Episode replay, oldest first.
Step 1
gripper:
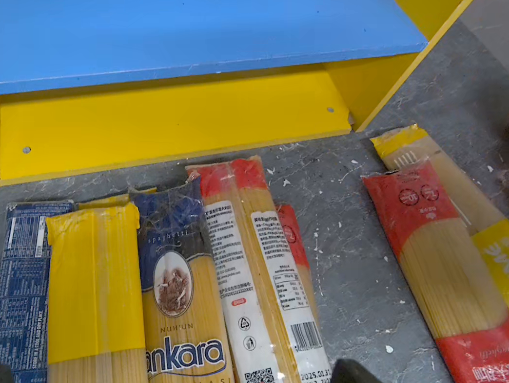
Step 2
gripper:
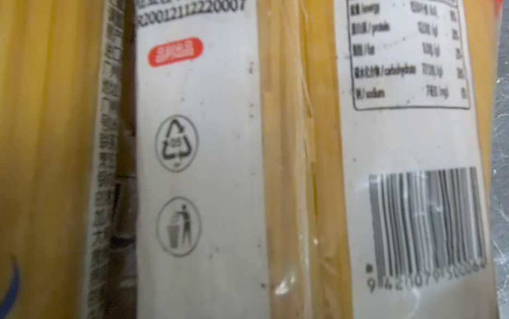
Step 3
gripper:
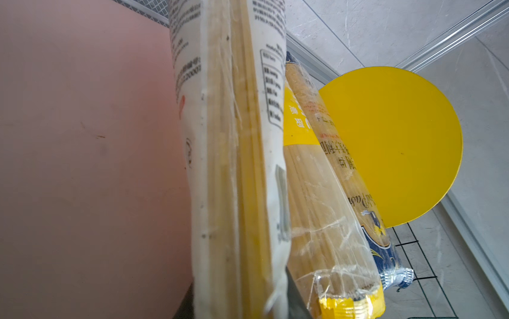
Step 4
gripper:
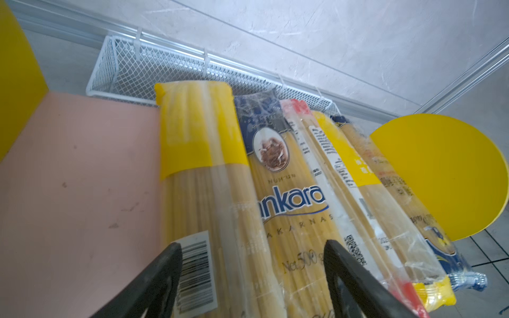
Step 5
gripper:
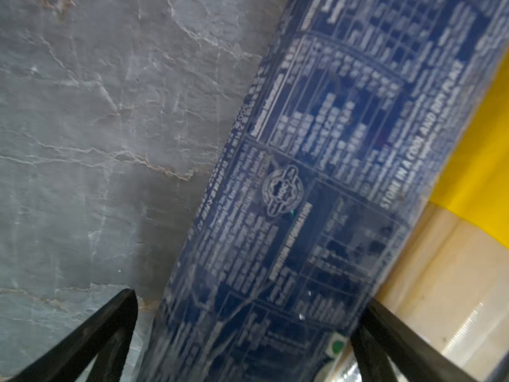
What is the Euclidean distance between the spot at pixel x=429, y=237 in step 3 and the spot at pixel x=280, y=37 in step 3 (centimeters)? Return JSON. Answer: {"result_cm": 64.0}
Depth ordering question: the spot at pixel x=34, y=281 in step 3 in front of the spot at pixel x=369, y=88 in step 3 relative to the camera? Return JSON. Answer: {"result": true}
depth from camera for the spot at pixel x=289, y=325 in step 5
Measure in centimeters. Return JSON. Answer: {"result_cm": 6.9}
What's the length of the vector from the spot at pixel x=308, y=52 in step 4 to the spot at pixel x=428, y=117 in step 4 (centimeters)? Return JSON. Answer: {"result_cm": 22.4}
